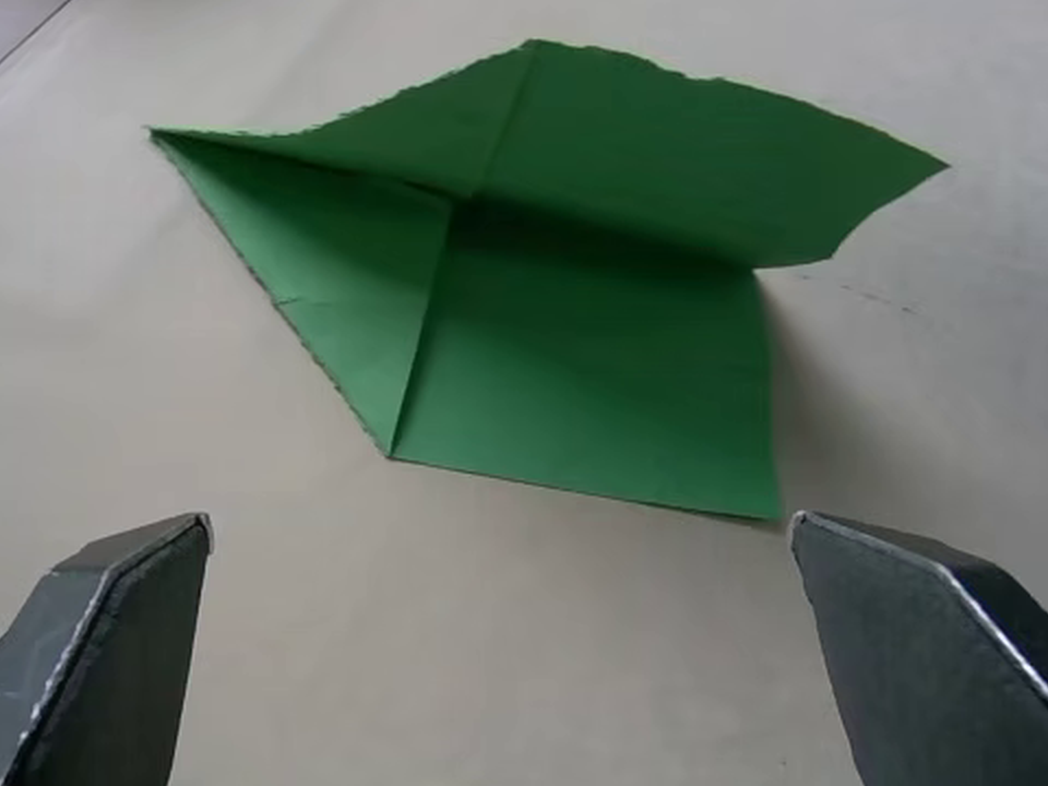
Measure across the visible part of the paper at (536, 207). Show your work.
Real span: about 7.8 cm
Endpoints: (488, 472), (566, 47)
Span in the image = sqrt((566 - 488)^2 + (472 - 47)^2) = 432 px
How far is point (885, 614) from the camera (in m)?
0.08
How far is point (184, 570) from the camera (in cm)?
9.1
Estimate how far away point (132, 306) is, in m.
0.18
